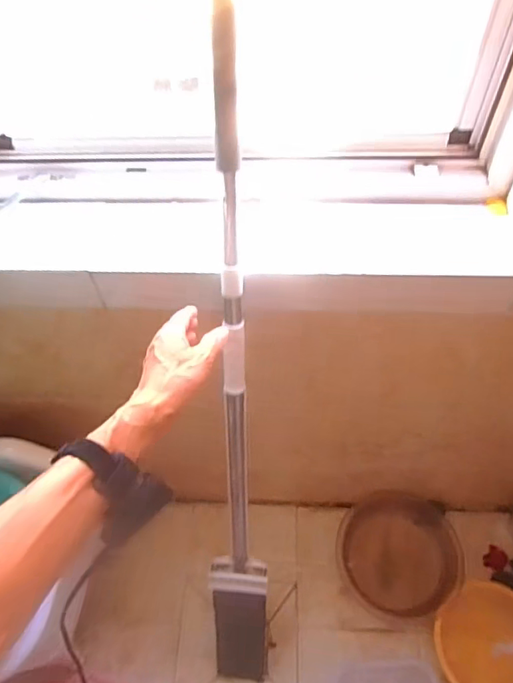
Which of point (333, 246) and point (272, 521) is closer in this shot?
point (333, 246)

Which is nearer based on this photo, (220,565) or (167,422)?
(167,422)

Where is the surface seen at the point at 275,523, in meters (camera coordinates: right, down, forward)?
(0.050, 0.483, 1.368)

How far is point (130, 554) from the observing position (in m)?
1.332

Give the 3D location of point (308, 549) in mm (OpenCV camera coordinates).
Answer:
(138, 550, 1365)

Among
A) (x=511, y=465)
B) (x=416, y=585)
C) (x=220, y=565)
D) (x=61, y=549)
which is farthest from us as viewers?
(x=416, y=585)

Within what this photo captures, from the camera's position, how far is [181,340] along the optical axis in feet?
1.725

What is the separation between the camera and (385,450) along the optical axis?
1.165 metres

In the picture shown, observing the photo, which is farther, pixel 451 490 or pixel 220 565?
pixel 451 490

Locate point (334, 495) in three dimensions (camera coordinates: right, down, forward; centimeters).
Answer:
(20.7, 40.9, 136.4)

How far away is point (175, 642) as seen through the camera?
49.63 inches

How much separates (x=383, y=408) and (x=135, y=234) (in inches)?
22.88

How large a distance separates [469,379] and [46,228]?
0.753 m

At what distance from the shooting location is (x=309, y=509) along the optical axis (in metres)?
1.389

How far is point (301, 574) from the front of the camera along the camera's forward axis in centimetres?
133.8

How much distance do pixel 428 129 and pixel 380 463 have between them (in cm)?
80.0

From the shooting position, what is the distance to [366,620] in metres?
1.213

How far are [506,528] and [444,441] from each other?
0.426 metres

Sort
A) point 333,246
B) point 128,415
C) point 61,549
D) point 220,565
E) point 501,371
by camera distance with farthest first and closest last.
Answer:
point 220,565 → point 501,371 → point 333,246 → point 128,415 → point 61,549

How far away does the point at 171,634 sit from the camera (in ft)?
4.162

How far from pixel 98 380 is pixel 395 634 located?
90.0 centimetres

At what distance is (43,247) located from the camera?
2.494 ft

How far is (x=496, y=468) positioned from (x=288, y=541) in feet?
1.831
